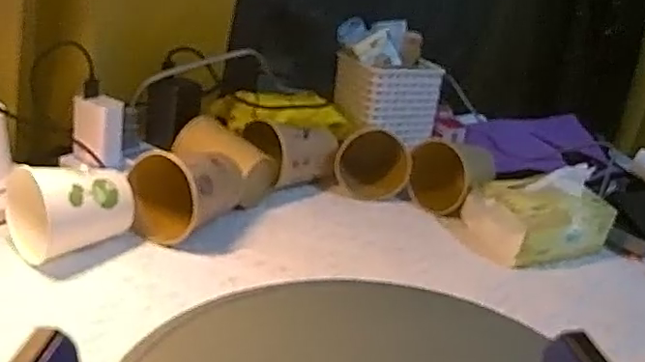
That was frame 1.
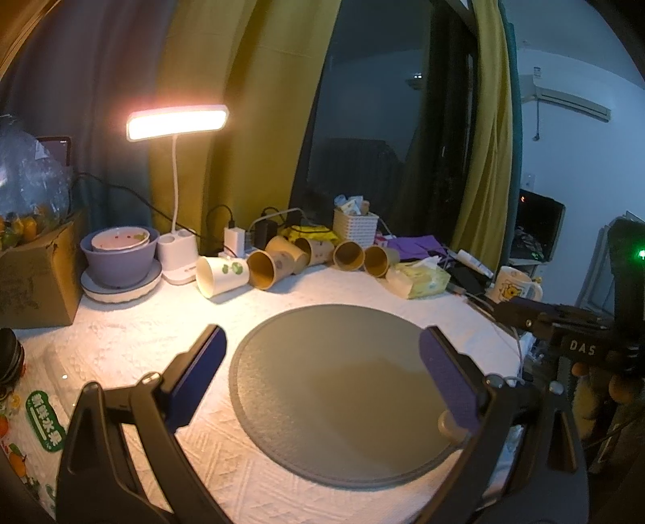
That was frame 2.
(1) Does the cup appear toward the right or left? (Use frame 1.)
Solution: left
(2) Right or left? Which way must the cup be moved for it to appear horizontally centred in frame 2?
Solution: right
